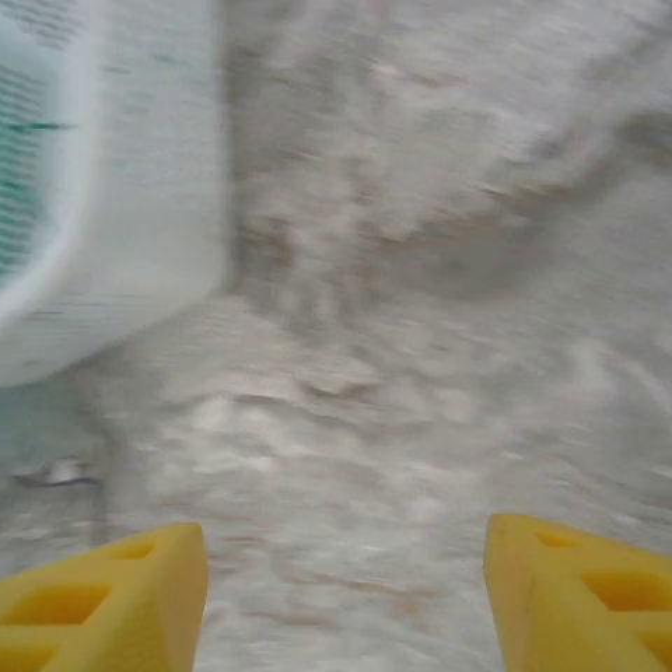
Taken left-right from the claw, the white basket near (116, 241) is located 81 millimetres left.
Looking down the gripper's axis, the fingertips are behind the white basket by 125 millimetres.
In the wrist view, the vertical jog that puts the tool tip in line with the white basket is 19 millimetres up.
